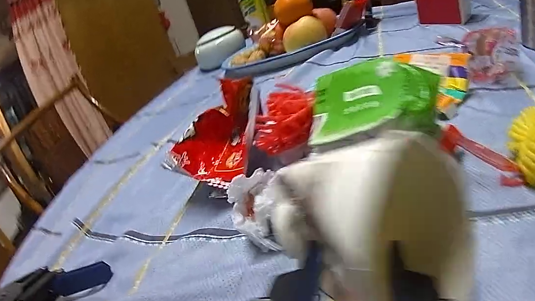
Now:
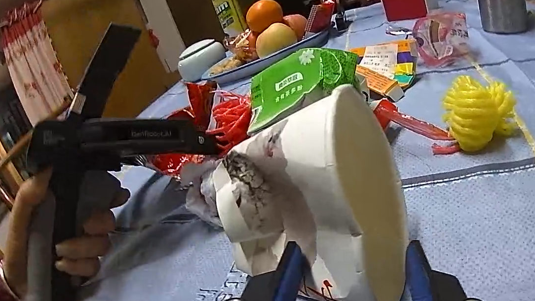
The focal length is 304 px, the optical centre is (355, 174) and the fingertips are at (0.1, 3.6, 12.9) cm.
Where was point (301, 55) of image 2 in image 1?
[377, 66]
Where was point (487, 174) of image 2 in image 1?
out of view
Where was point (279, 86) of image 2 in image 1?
[348, 96]
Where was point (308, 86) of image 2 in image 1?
[388, 106]
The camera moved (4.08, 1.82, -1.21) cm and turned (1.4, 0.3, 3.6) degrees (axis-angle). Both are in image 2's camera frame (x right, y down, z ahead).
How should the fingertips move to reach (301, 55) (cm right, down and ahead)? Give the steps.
Same point in image 1: (377, 66)
Lens distortion: small
Corrected for the turn = (377, 66) rotated by (-1.4, -0.3, -3.6) degrees = (369, 73)
Disparity in x = 369 - 301 = 68 px
Pixels from centre = 369 - 355 = 14 px
Depth = (focal length * move right - pixels from centre * move ahead) / disparity = (304 * 4.08 - 14 * (-1.21)) / 68 = (1240.32 - (-16.94)) / 68 = 1257.26 / 68 = 18.5 cm
Right of the camera ~ -3.5 cm
Down from the camera ~ -7.7 cm
From the fingertips = (right, down, depth) - fingertips = (-3.5, -7.7, 18.5) - (0.1, 3.6, 12.9) = (-3.6, -11.3, 5.6) cm
Would closing now pinch that exact spot? no
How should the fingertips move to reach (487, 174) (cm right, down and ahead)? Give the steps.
Same point in image 1: out of view, so can't triangulate
Estimated depth ~ 16.0 cm
Right of the camera ~ 7.4 cm
Down from the camera ~ 0.0 cm
From the fingertips = (right, down, depth) - fingertips = (7.4, 0.0, 16.0) - (0.1, 3.6, 12.9) = (7.3, -3.6, 3.1) cm
Would closing now pinch that exact spot? no
